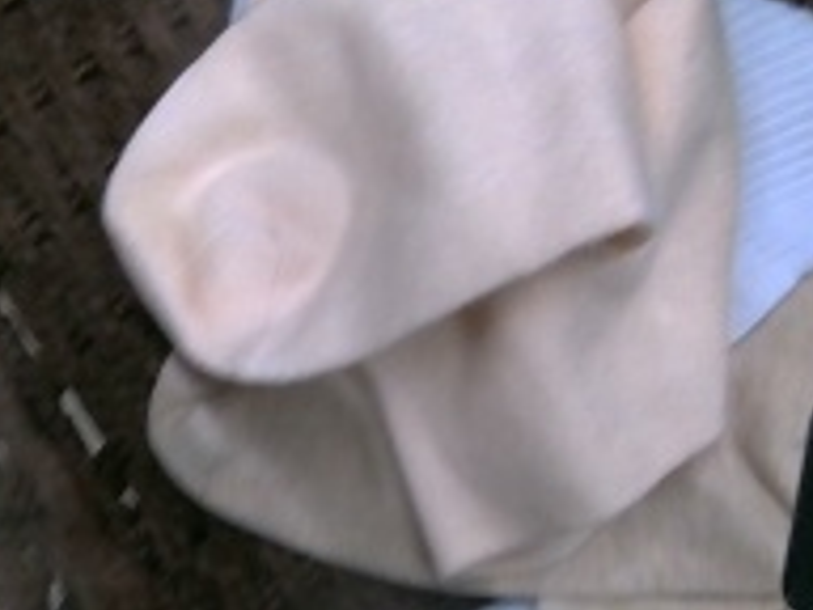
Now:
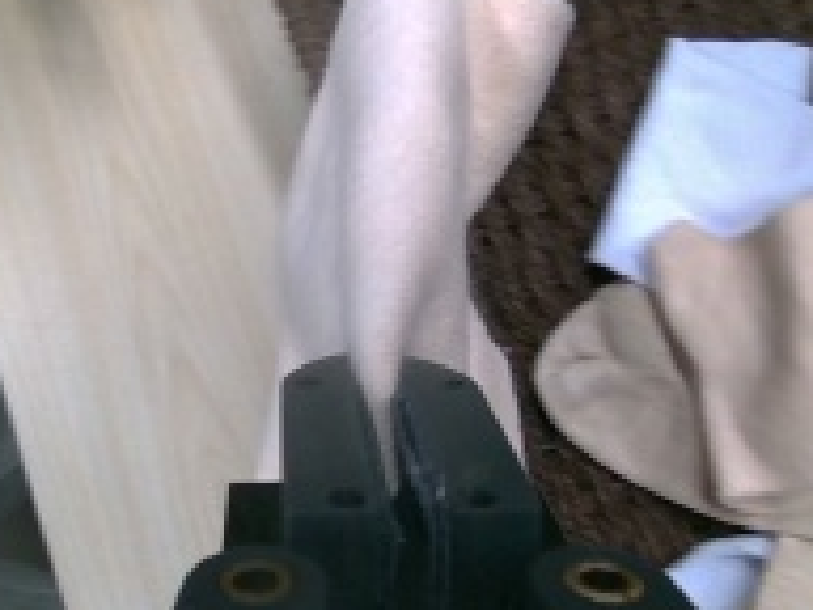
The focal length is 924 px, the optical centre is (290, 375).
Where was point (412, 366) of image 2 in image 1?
moved
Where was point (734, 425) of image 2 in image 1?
[440, 456]
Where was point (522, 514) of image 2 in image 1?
on the gripper
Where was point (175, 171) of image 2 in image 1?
out of view
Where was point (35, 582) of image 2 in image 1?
out of view
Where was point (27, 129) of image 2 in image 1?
out of view
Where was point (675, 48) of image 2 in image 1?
out of view
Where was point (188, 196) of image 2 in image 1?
out of view
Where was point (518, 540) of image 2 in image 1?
on the gripper
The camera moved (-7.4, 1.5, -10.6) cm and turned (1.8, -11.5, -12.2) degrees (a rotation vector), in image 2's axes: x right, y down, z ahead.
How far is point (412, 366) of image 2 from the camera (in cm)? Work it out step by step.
In image 1: it moved, so can't triangulate
Depth ≈ 10.9 cm
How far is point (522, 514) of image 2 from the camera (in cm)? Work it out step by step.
In image 1: it moves with the camera, so can't triangulate
Depth ≈ 7.7 cm
